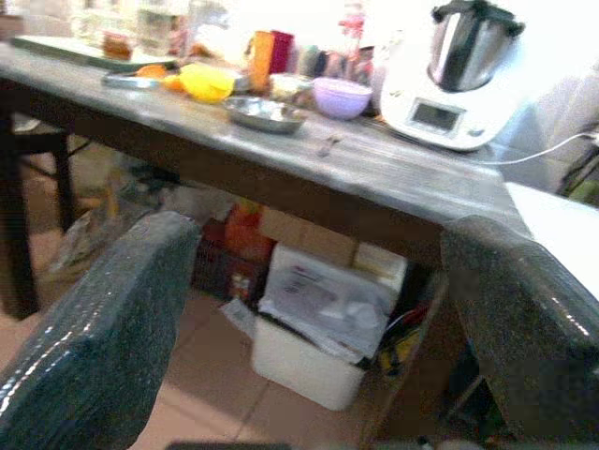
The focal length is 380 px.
Q1. From this vantage point, how far off is the surface at (485,352)? Report lengths in cm. Tell me briefly.
A1. 8.2 centimetres, roughly.

Q2. From this vantage point, how far off is the surface at (518,135)? Report lengths in cm. Tell me briefly.
A2. Close to 103.9 centimetres.

Q3. How much more distant from the viewpoint is the surface at (424,47) than the surface at (97,347)? Report lengths in cm. Tell me briefly.
A3. by 82.7 centimetres

Q4. Check which of the surface at (263,85) and the surface at (412,434) is farther from the camera. Tell me briefly.
A4. the surface at (263,85)

